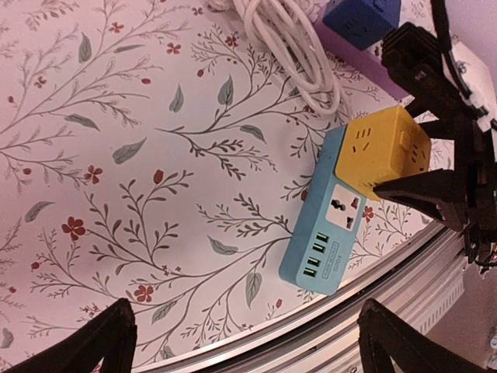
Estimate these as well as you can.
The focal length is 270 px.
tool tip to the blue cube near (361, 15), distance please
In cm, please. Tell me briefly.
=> The gap is 26.6cm.
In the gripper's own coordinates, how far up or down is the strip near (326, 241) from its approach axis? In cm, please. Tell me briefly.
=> Go 4.9cm down.
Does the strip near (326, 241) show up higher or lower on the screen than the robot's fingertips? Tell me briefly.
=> The strip near (326, 241) is higher in the image.
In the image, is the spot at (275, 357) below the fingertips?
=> Yes.
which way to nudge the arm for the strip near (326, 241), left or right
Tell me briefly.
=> The strip near (326, 241)? right.
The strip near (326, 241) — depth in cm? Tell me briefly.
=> Roughly 21.4cm.
